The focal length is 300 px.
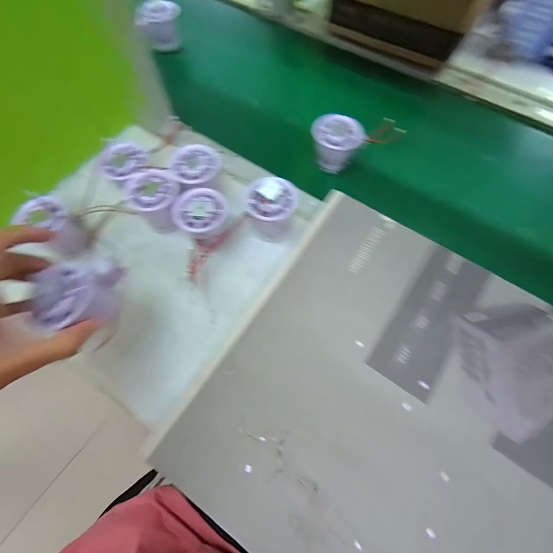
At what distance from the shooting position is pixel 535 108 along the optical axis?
47.4cm

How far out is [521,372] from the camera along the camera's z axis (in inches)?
11.95

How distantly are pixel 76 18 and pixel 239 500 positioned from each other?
0.489 metres

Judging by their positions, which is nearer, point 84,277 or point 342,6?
point 84,277

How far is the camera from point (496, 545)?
10.31 inches

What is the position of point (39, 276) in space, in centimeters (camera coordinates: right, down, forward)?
(-19.3, 0.0, 24.5)

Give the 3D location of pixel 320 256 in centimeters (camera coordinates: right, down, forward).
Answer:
(5.2, -2.3, 35.9)

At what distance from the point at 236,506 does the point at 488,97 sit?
665mm

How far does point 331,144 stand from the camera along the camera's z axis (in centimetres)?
39.3

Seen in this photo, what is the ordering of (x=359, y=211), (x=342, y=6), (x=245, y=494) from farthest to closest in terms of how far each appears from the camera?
(x=342, y=6) > (x=359, y=211) > (x=245, y=494)

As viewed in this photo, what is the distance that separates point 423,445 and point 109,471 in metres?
1.124

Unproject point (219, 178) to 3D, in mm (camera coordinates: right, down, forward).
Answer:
(-78, -135, 412)

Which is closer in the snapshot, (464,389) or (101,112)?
(464,389)

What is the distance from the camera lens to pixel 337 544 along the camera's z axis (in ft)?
0.876

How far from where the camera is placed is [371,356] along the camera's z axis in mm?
323

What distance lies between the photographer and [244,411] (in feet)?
1.013

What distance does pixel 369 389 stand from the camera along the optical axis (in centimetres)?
31.6

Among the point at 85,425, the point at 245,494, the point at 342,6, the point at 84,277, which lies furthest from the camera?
the point at 85,425

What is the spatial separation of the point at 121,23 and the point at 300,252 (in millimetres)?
357

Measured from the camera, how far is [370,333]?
33.2 centimetres

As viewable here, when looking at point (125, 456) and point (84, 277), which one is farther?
point (125, 456)

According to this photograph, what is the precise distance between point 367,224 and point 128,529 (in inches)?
17.97

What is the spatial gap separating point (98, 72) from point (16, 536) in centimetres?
128.1
